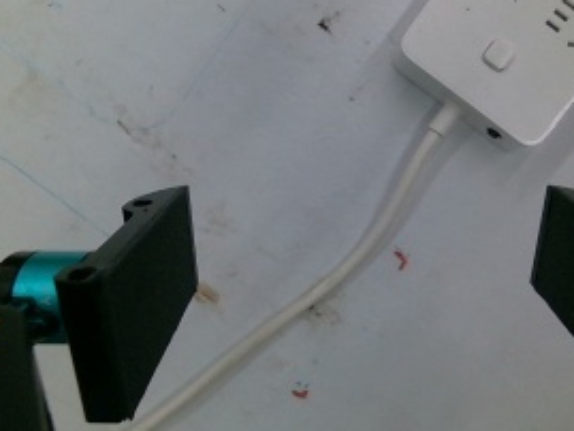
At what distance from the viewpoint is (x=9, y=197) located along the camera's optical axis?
28.0 cm

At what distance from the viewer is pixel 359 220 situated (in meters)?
0.257

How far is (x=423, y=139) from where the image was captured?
0.786 feet

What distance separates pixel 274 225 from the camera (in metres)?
0.263

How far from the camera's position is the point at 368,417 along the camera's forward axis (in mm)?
264

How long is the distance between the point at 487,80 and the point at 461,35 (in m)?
0.025

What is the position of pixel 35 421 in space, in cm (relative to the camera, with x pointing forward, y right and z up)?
(5.1, -2.6, -2.2)

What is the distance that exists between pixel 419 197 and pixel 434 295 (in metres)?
0.056

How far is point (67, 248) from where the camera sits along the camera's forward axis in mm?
278

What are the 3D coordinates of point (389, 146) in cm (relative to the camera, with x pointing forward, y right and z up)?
(25.2, 5.7, 3.8)

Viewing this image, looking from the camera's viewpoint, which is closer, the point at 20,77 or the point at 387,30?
the point at 387,30

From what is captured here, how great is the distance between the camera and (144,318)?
8.5 centimetres

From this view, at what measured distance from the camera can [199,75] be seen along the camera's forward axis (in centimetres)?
26.2

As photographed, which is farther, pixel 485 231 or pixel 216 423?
pixel 216 423

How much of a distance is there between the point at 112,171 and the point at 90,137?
0.90 inches

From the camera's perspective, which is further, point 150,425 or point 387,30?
point 150,425

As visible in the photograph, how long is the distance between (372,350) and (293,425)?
2.50 inches

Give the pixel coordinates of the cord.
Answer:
(342, 274)
